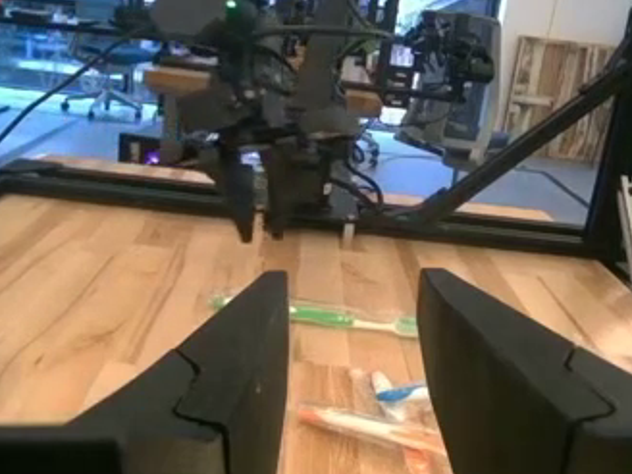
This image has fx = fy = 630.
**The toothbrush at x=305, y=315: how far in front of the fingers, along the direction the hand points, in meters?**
0.371

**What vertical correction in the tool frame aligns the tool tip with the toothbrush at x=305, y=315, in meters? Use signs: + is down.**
0.241

